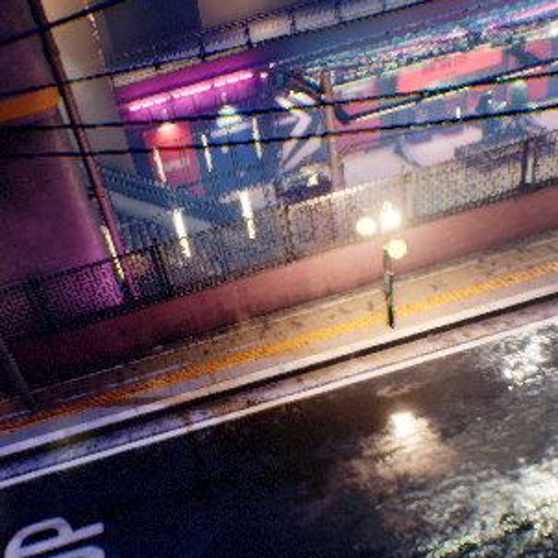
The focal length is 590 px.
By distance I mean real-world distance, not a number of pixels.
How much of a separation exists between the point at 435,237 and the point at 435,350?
280 cm

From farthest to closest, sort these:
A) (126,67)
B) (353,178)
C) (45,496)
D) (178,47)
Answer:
1. (178,47)
2. (126,67)
3. (353,178)
4. (45,496)

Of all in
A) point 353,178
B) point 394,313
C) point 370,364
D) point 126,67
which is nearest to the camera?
point 370,364

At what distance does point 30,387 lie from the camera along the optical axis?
38.1 ft

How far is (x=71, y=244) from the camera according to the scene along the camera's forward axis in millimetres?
12388

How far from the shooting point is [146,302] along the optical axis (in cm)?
1162

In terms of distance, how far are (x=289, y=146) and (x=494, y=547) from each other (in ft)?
98.9

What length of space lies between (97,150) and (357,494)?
24.0 meters

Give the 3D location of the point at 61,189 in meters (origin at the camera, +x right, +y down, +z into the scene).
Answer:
(-4.45, -1.77, 11.85)

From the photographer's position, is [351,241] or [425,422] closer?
[425,422]

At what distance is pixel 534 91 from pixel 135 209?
26.0 meters

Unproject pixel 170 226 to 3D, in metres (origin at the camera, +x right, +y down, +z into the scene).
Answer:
(-4.94, -2.23, 26.47)

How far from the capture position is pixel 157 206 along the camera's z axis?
2622 centimetres

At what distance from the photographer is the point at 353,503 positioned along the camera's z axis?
8.41m

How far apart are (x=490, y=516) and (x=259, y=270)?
617cm

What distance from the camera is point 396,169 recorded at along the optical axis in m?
34.4

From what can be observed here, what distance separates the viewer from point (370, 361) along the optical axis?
36.5 ft

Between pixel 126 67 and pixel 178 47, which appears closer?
pixel 126 67

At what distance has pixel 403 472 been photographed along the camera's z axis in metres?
8.80

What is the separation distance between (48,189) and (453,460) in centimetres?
900

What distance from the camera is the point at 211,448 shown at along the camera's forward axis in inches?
383

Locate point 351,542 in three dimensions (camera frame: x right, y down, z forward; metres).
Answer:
(0.97, 3.61, 7.85)

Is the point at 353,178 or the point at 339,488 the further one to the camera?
the point at 353,178
